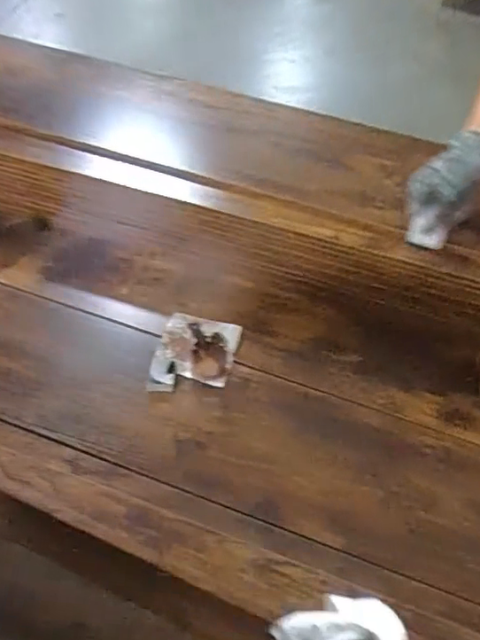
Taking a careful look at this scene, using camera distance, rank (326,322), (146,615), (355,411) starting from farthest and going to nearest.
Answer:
(326,322)
(355,411)
(146,615)

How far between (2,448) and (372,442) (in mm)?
581

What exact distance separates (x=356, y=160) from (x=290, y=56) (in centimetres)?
142.6

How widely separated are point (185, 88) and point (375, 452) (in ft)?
2.399

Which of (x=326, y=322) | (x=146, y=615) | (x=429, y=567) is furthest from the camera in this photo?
(x=326, y=322)

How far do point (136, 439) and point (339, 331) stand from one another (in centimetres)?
40.1

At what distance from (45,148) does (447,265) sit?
712 mm

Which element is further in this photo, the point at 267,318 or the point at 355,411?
the point at 267,318

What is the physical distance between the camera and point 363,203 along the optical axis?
91.1 centimetres

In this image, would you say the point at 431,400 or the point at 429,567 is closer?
the point at 429,567

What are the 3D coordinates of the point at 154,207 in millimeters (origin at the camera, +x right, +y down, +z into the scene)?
(-150, -193, 962)

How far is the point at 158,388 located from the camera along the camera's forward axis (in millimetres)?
897

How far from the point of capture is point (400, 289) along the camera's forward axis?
36.87 inches

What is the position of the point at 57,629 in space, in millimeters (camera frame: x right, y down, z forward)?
(-256, 435, 730)

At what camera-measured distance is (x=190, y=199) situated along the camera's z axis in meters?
0.929

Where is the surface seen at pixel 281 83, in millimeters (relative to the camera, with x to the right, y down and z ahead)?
(153, -915, 2233)

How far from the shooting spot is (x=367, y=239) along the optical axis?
0.903m

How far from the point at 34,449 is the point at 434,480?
0.618 meters

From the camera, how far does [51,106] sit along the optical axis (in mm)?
1119

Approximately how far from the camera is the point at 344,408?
35.63 inches

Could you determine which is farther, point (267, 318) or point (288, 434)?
point (267, 318)

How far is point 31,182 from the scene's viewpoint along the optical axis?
3.350ft

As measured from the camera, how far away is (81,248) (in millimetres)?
1059
